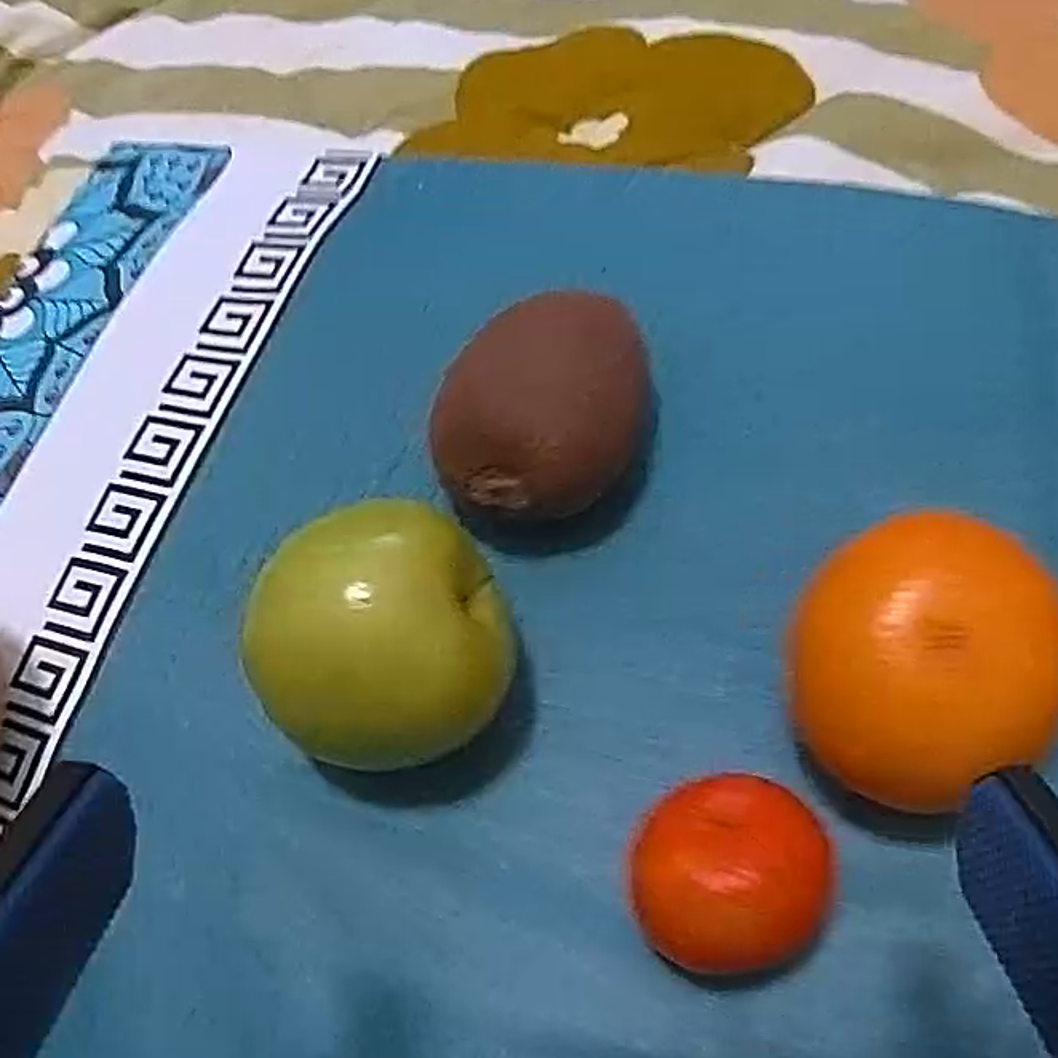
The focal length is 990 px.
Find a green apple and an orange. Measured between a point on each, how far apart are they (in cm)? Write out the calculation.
Green apple: pixel (379, 648), depth ≈ 17.6 cm
Orange: pixel (930, 656), depth ≈ 16.0 cm
Gap across the image ≈ 9.7 cm
Depth gap = 17.6 - 16.0 = 1.6 cm
Straight-line distance = sqrt(gap across the image^2 + depth gap^2) = sqrt(9.7^2 + 1.6^2) = 9.8 cm
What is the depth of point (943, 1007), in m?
0.162
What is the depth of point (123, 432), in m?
0.276
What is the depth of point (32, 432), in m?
0.282
